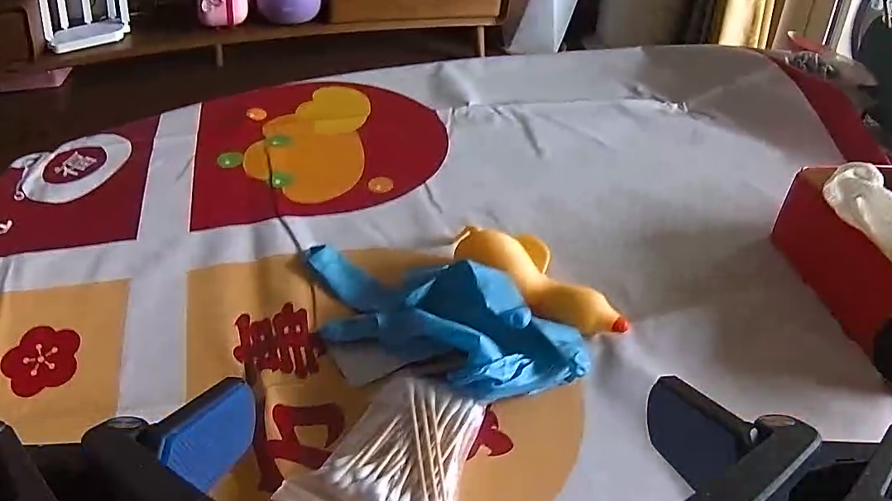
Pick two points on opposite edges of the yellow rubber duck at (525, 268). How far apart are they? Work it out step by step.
Real span ≈ 10.8 cm
Edge pixels: (466, 227), (617, 333)
Span in the image = √((617 − 466)² + (333 − 227)²) = 184 px
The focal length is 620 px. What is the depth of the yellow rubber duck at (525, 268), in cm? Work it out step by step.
Distance = focal length × real span ÷ span in the image = 620 × 10.8 ÷ 184 = 36.4 cm
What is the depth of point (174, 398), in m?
0.29
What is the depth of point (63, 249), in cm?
36.1
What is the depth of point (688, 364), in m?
0.33
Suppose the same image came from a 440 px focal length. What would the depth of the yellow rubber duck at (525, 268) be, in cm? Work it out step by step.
Distance = focal length × real span ÷ span in the image = 440 × 10.8 ÷ 184 = 25.8 cm
